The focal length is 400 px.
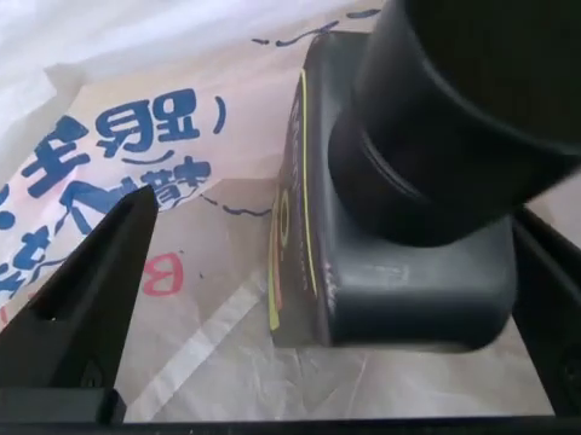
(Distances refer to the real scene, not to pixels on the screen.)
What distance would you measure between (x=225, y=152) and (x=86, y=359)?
8.8 centimetres

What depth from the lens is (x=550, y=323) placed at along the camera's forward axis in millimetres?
86

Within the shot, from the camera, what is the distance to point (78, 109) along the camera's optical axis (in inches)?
4.02

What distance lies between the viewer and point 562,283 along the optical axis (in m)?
0.082

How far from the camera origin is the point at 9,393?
5.9 centimetres

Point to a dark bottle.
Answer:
[401,290]

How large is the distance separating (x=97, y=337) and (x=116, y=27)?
68mm

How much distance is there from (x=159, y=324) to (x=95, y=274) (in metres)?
0.064

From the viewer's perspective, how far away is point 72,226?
0.129 metres

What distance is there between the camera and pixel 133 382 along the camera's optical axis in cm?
13.5

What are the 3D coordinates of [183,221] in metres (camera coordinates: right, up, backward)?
(-0.041, -0.002, -0.152)

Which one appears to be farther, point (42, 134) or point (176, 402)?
point (176, 402)

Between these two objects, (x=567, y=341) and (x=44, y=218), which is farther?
(x=44, y=218)

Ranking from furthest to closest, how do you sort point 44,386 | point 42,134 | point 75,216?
point 75,216 → point 42,134 → point 44,386

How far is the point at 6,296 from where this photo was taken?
0.119 metres

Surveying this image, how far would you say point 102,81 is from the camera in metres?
0.100

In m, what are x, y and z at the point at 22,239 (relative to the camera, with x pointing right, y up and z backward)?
(-0.081, -0.007, -0.116)

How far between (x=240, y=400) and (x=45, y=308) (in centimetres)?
7.7
